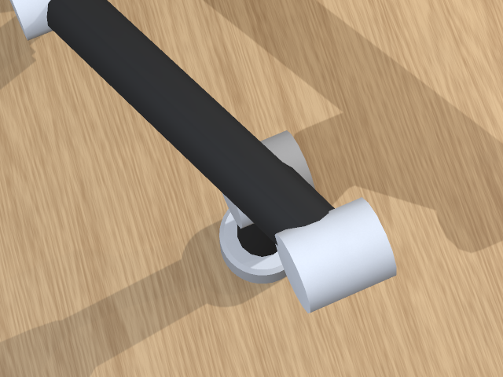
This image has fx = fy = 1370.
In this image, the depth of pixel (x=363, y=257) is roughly 34.3 inches.
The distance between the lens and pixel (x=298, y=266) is 34.1 inches.
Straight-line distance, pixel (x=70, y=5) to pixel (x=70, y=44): 1.1 inches.
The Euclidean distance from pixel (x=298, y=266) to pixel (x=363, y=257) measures 1.7 inches.
